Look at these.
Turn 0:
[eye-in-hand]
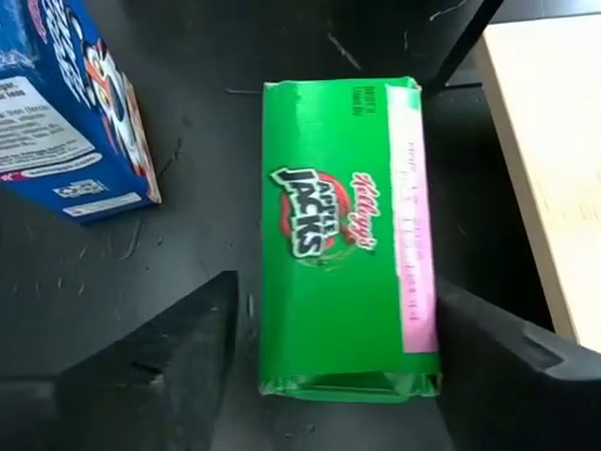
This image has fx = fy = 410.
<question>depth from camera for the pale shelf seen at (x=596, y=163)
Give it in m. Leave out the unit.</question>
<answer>0.186</answer>
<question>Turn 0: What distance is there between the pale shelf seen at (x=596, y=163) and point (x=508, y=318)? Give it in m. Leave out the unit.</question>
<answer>0.151</answer>
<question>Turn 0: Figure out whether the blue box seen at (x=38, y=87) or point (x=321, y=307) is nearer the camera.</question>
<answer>point (x=321, y=307)</answer>
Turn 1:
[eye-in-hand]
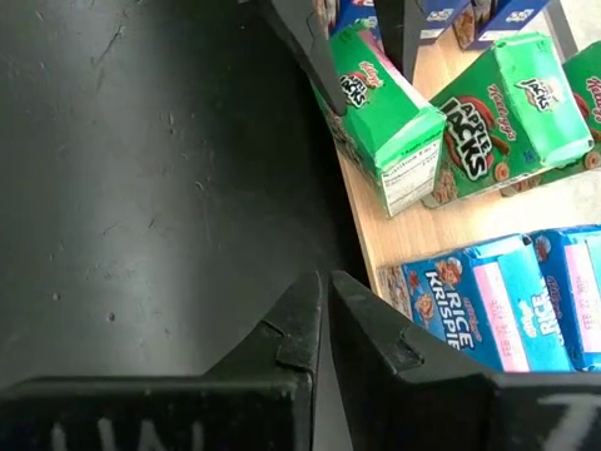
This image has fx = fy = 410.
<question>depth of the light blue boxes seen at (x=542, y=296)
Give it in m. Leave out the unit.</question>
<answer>0.200</answer>
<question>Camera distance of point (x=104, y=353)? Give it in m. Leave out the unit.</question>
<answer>0.310</answer>
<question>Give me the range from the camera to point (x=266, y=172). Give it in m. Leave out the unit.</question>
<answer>0.361</answer>
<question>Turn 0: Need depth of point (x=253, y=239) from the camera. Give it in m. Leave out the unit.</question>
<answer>0.208</answer>
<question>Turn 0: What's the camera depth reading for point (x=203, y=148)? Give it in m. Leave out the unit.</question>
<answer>0.219</answer>
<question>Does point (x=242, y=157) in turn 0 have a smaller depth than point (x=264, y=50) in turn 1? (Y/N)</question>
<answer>Y</answer>
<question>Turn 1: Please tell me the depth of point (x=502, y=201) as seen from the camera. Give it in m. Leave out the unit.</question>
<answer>0.349</answer>
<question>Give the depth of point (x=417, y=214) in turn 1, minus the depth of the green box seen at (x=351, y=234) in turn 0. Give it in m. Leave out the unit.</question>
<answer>0.249</answer>
